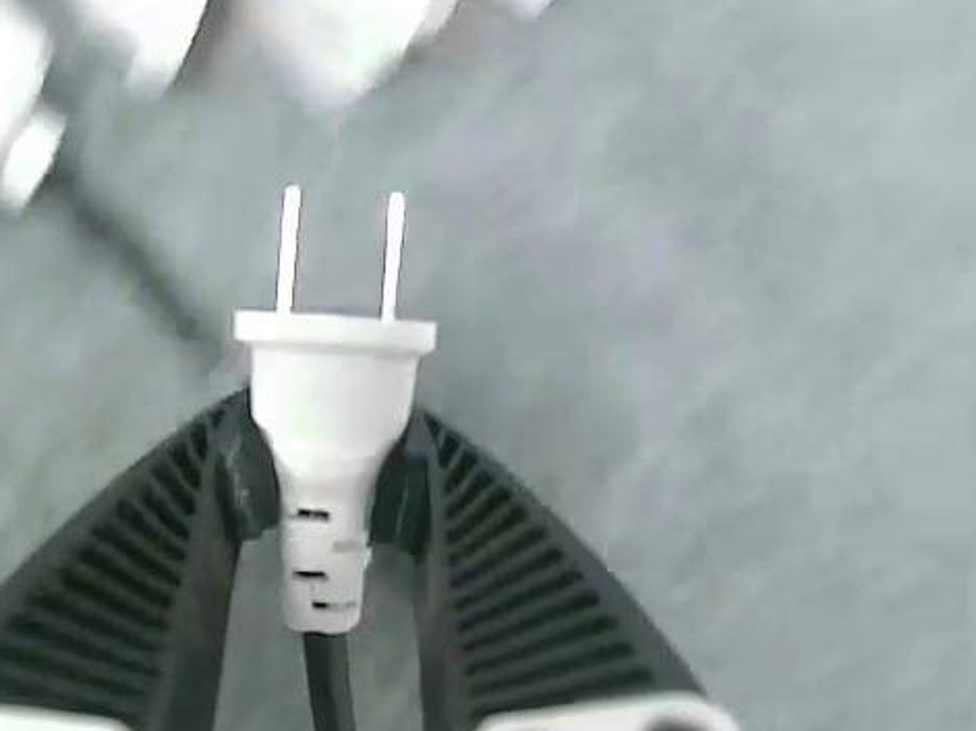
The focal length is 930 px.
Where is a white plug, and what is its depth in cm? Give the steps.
Pixel: (330, 375)
Endpoints: (254, 421), (413, 393)
Size in the image = √((413 - 254)² + (421 - 393)²) = 161 px
True size ≈ 2.1 cm
Distance from the camera = focal length × true size / size in the image = 930 × 2.1 / 161 = 12.1 cm
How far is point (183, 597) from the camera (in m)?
0.092
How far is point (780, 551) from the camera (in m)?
0.225
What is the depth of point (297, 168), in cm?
19.1
